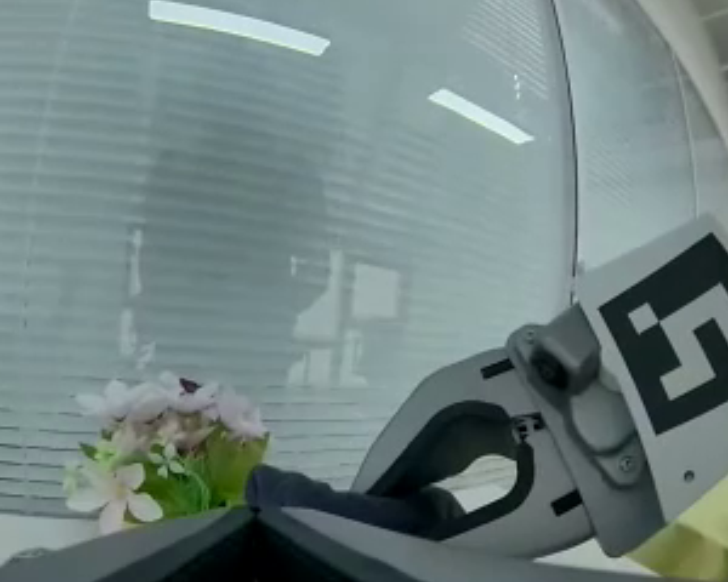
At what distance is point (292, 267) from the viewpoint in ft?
1.437

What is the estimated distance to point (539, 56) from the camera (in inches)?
28.07

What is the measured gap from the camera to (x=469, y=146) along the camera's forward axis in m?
0.590

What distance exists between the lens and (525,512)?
14.1 cm

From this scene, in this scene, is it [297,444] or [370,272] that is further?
[370,272]

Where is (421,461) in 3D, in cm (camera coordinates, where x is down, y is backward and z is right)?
(8.5, -17.8, 3.2)

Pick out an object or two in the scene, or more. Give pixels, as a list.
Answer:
- glass wall (59,214)

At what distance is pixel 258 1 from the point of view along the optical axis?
0.412 metres

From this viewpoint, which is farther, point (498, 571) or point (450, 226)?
point (450, 226)

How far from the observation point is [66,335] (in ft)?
0.988

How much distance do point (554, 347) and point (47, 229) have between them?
1.433 feet

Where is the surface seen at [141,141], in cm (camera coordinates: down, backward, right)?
(-17.4, -34.3, -23.5)

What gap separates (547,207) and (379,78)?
1.294 ft

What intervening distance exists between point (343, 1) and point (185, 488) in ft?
2.132

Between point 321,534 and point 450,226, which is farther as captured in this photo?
point 450,226

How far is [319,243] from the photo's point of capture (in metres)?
0.456

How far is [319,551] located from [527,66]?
2.833ft

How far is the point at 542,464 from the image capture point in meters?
0.150
